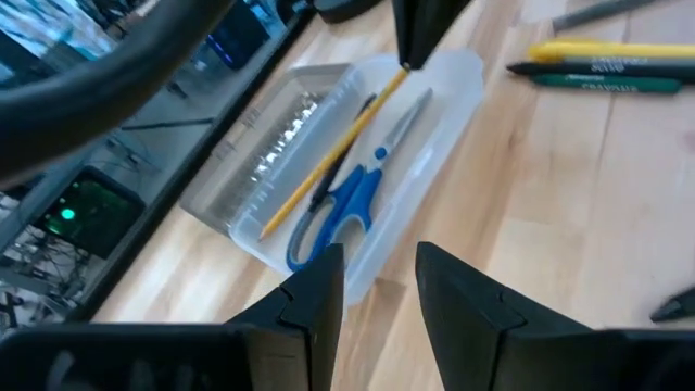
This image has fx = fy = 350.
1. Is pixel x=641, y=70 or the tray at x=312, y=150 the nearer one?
pixel x=641, y=70
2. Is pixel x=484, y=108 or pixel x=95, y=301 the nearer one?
pixel x=484, y=108
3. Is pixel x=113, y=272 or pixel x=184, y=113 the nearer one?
pixel x=113, y=272
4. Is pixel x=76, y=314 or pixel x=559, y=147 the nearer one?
pixel x=559, y=147
